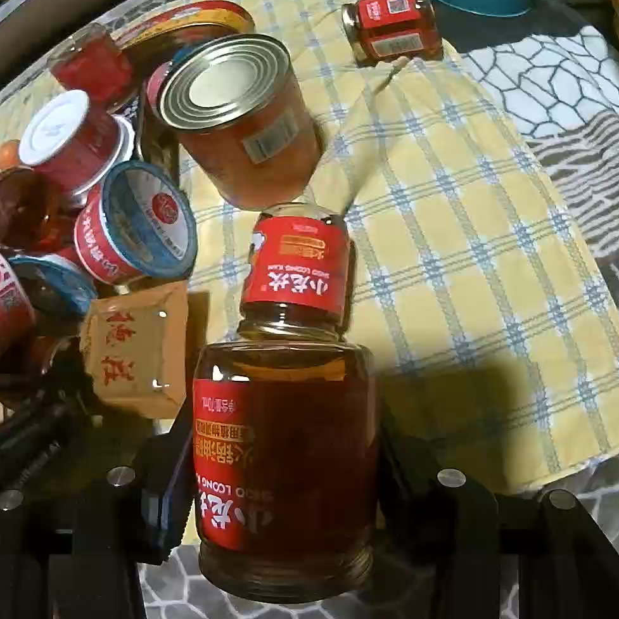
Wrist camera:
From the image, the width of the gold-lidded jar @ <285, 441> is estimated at 42mm.
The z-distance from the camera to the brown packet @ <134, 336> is 201mm.
